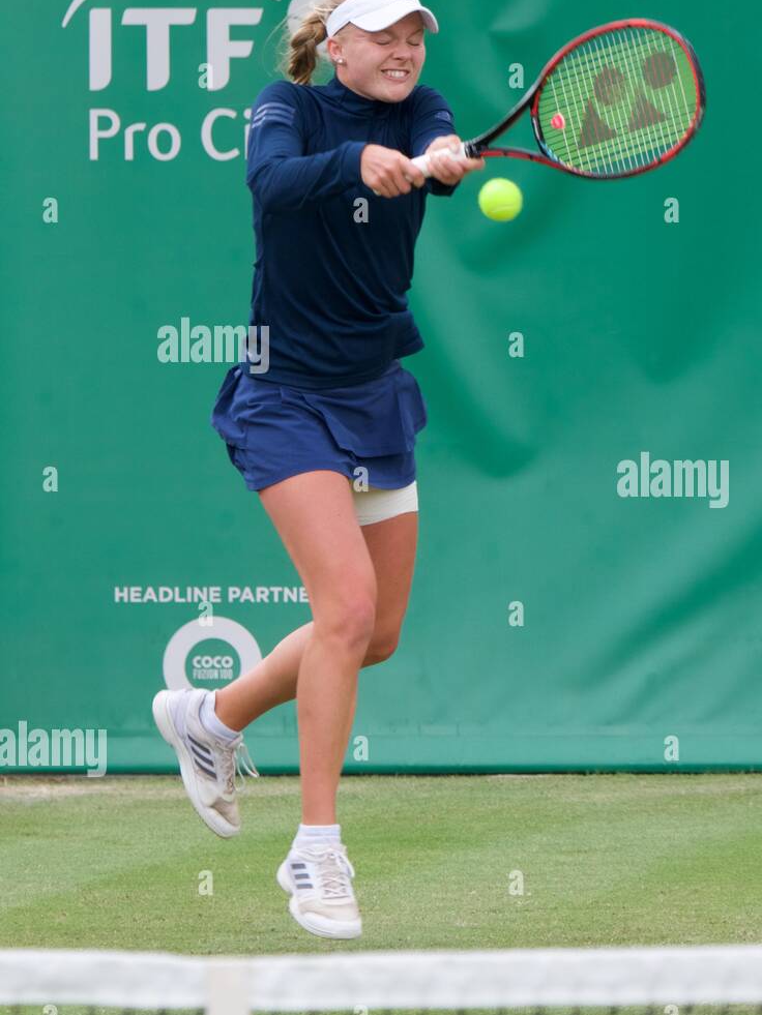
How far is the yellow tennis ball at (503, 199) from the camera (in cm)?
868.0
